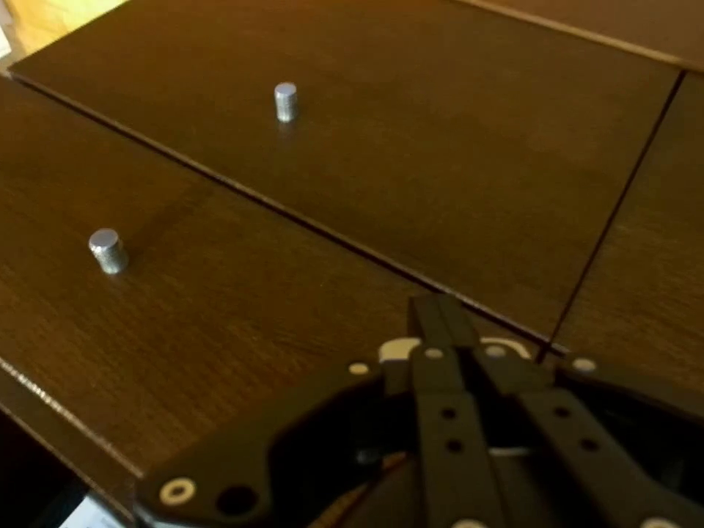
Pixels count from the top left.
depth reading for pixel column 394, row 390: 122 millimetres.
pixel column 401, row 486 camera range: 88 millimetres.
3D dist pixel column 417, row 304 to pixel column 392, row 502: 82 millimetres.
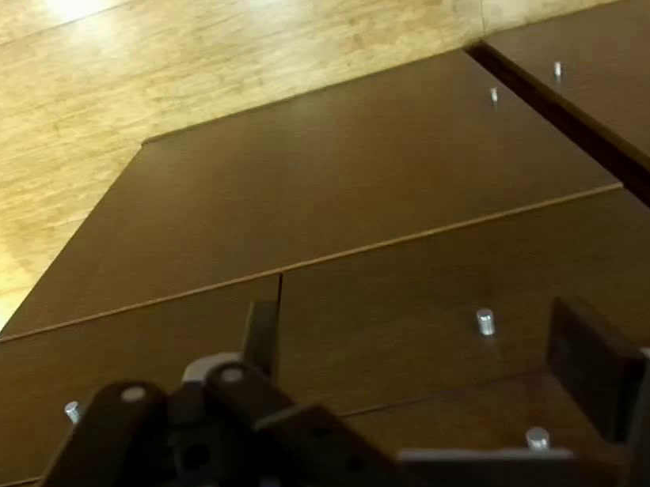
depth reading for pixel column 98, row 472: 89 millimetres.
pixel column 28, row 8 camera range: 971 millimetres.
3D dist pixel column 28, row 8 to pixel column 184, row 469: 1074 millimetres.
